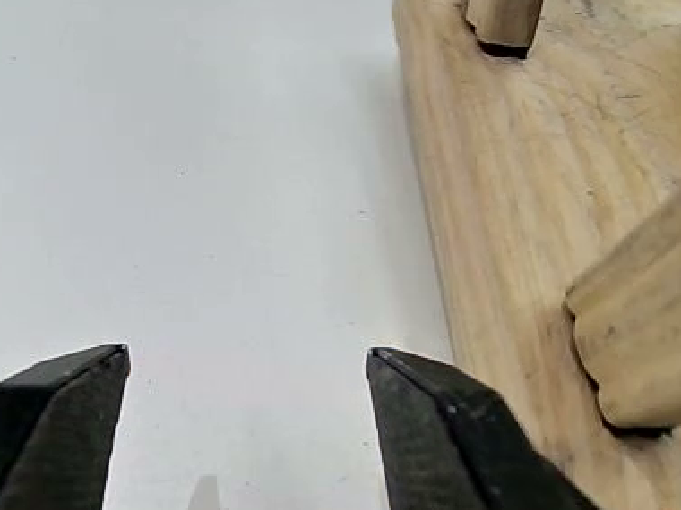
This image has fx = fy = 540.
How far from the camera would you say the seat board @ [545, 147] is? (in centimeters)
17.4 cm
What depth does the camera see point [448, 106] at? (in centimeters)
18.2 cm
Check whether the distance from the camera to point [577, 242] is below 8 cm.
nope
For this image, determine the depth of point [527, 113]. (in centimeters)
18.3 cm
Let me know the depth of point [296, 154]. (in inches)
8.0 in
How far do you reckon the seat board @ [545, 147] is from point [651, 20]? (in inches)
3.9 in
